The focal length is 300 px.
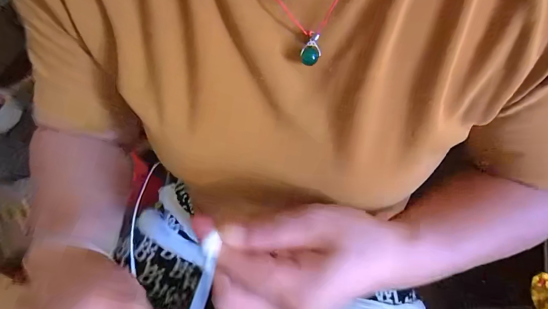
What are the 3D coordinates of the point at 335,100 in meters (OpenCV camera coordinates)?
(0.038, -0.033, 0.184)

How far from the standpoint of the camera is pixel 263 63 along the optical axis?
0.188 metres

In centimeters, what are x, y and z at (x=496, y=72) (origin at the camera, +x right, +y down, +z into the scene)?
(12.3, -4.5, 16.4)

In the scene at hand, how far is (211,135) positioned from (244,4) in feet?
0.284

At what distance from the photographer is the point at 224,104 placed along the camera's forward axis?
0.664 feet

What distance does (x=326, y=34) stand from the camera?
0.556ft

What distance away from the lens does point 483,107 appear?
7.21 inches

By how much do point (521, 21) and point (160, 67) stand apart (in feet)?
0.663

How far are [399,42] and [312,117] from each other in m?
0.065

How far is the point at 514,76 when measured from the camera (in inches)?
6.47

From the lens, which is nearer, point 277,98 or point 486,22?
point 486,22

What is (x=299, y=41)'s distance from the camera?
175 mm

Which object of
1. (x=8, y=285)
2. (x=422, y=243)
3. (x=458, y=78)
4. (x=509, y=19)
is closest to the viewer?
(x=509, y=19)

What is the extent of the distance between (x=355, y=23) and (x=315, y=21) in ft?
0.072

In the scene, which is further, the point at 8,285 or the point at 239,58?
the point at 8,285

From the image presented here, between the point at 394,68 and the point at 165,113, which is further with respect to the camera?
the point at 165,113

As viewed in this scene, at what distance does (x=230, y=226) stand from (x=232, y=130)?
6.7cm

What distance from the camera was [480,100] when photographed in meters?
0.180

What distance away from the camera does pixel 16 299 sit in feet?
0.957

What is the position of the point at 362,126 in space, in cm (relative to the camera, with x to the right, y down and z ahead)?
(5.5, -1.7, 18.7)

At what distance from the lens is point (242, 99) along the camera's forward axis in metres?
0.200

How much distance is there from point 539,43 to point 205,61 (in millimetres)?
183

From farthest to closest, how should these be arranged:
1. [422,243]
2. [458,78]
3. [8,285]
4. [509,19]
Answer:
1. [8,285]
2. [422,243]
3. [458,78]
4. [509,19]
